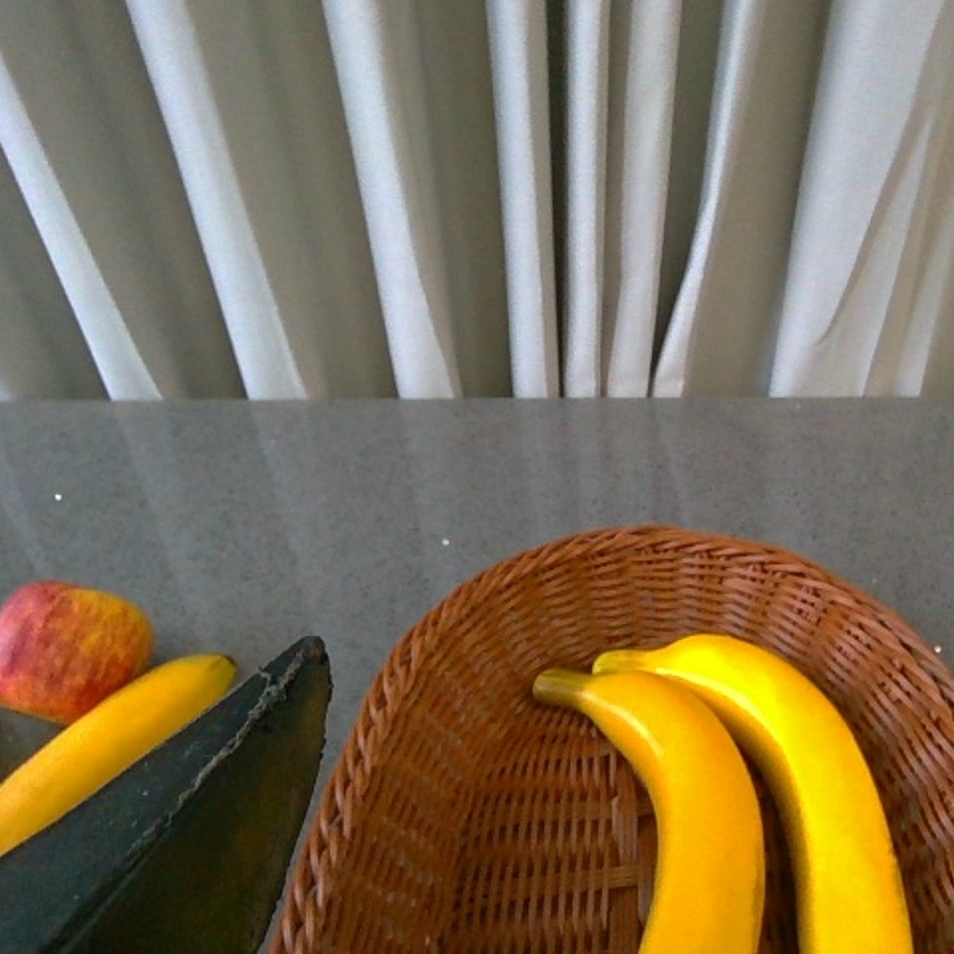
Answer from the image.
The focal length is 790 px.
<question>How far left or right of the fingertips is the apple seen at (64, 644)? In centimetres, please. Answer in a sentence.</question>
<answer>The sideways correction needed to align the end effector with the apple seen at (64, 644) is 24.9 cm to the left.</answer>
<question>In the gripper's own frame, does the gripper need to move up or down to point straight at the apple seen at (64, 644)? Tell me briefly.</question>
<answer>Move the gripper down.</answer>
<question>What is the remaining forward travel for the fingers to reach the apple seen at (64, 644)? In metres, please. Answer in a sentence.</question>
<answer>The forward offset of the apple seen at (64, 644) from the gripper's fingertips along the gripper's pointing direction is 0.196 m.</answer>
